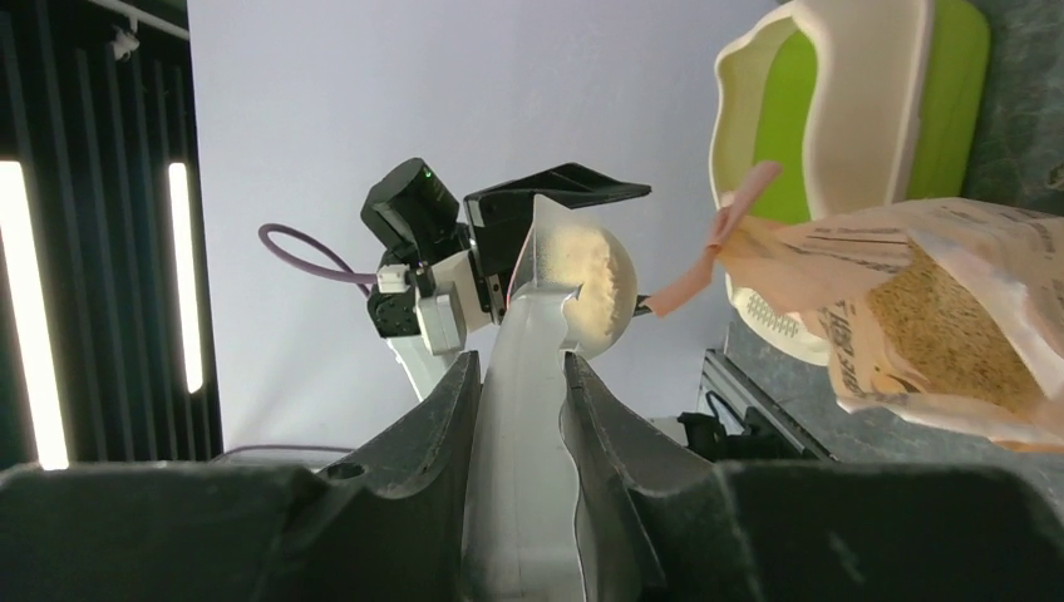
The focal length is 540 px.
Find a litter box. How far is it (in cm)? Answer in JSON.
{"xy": [851, 75], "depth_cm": 42.9}
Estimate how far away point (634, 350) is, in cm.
102.9
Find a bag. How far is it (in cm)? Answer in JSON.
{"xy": [921, 281], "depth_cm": 30.9}
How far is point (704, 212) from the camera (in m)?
0.96
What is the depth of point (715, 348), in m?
1.03
